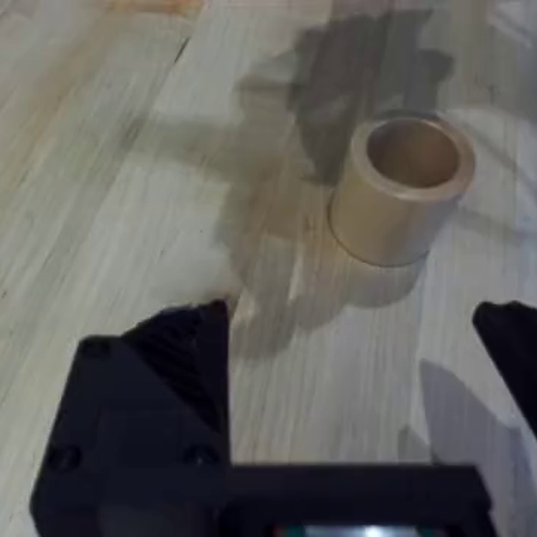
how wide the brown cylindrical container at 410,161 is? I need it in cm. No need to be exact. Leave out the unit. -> 5
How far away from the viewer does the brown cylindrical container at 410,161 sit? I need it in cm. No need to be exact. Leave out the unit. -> 29
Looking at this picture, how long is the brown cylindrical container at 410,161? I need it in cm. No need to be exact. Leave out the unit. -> 8
